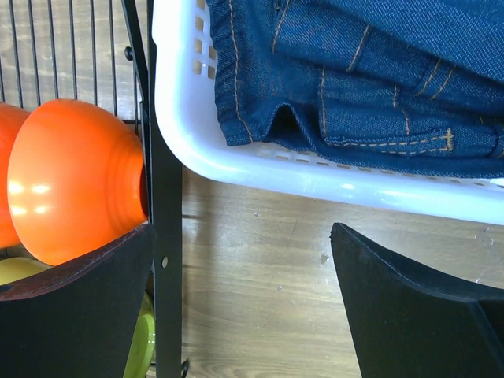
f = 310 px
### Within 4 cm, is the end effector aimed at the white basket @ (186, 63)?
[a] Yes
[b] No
b

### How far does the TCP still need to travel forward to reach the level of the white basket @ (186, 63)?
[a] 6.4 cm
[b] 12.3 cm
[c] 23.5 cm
a

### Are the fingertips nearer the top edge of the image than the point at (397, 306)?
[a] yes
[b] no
a

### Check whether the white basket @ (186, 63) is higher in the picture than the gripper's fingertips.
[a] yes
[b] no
a

